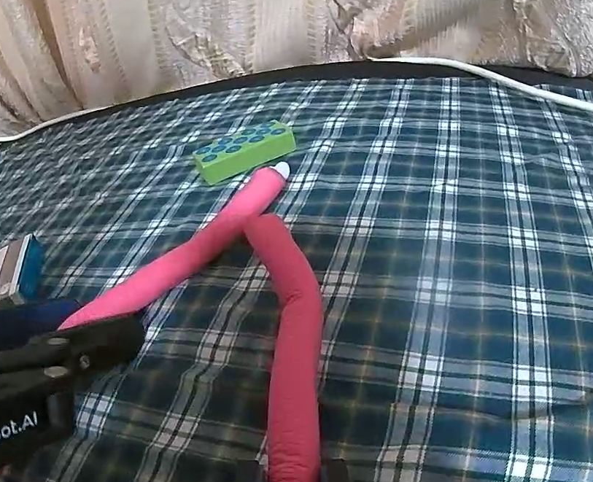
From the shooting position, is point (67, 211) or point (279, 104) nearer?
point (67, 211)

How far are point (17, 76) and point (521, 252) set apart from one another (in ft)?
1.918

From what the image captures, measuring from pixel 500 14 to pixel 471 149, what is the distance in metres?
0.160

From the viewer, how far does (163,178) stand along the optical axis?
30.0 cm

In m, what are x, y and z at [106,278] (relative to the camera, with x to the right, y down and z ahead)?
(-0.099, 0.016, 0.222)

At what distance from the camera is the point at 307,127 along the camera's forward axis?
0.312 m

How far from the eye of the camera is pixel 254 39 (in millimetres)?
422

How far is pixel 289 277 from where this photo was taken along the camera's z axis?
0.160m

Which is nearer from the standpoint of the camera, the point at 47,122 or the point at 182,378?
the point at 182,378

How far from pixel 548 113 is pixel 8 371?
1.144ft

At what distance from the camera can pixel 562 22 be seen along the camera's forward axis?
0.899ft

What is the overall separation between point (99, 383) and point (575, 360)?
0.181 metres

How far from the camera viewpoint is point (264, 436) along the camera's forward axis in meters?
0.132

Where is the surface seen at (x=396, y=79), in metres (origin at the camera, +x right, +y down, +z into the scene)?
(0.084, -0.145, 0.370)

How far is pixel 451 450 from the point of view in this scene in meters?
0.113

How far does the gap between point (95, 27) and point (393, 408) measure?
49.6 centimetres

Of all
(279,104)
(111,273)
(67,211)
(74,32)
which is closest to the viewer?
(111,273)

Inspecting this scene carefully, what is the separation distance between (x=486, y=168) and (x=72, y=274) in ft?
0.783

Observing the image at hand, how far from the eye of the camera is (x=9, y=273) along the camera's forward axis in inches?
8.58

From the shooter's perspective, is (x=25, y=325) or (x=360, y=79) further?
(x=360, y=79)

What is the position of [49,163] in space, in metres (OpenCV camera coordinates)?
(-0.246, -0.092, 0.406)

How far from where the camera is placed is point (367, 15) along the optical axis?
368 mm

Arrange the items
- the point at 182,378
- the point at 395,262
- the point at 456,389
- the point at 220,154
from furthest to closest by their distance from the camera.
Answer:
the point at 220,154 > the point at 395,262 > the point at 182,378 > the point at 456,389
